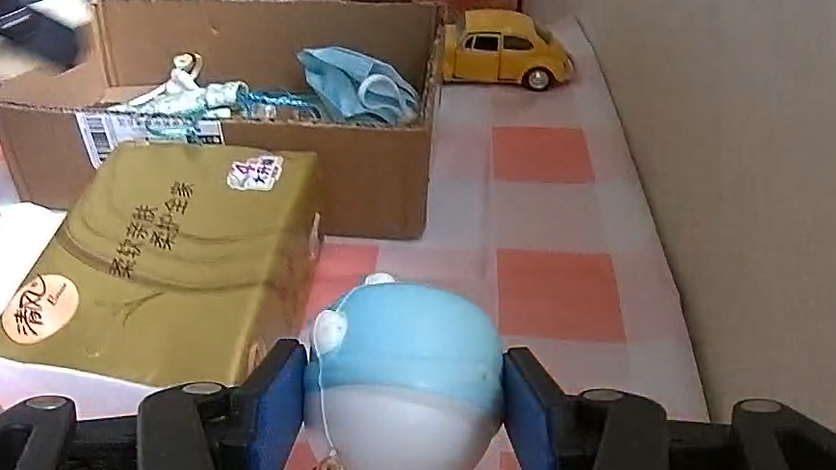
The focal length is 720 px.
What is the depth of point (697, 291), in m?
0.299
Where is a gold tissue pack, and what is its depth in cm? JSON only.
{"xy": [161, 275], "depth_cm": 23.3}
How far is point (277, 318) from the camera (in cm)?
24.7
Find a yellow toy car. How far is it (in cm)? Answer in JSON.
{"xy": [508, 59], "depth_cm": 46.1}
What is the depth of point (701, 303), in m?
0.295
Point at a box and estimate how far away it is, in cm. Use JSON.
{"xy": [236, 160], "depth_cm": 29.0}
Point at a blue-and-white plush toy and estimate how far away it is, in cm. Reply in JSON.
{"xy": [405, 382], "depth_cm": 12.2}
